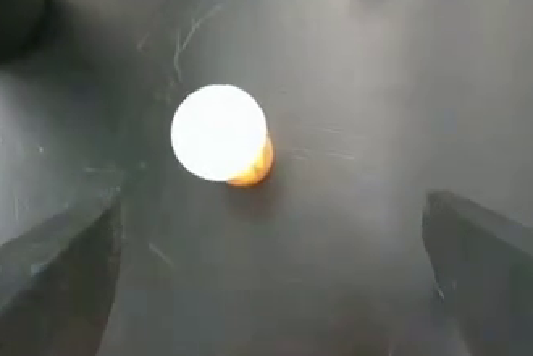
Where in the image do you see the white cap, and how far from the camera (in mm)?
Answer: (223, 135), 253 millimetres
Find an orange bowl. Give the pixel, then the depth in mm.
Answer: The camera can't see the orange bowl from here.
